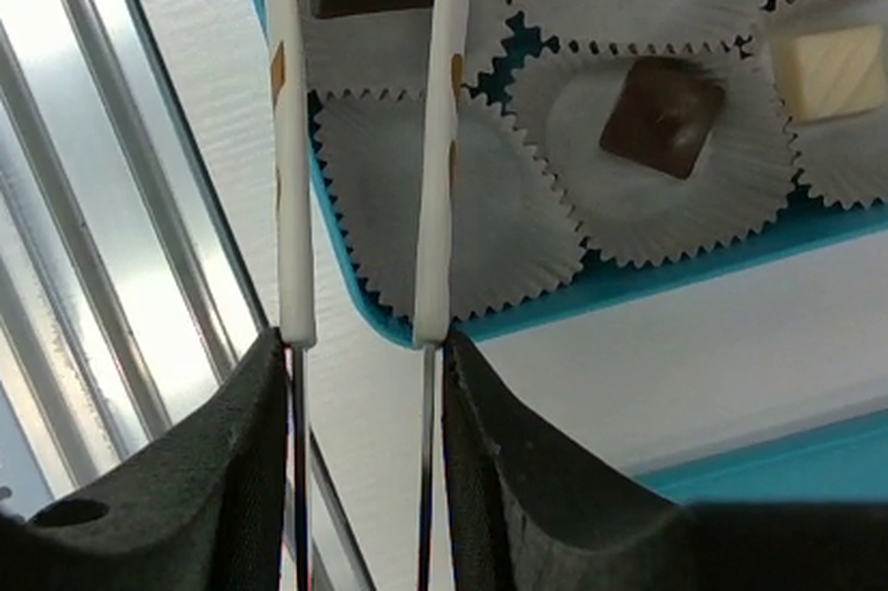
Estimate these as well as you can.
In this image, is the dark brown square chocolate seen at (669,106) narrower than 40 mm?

Yep.

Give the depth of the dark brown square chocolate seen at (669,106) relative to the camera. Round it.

23 cm.

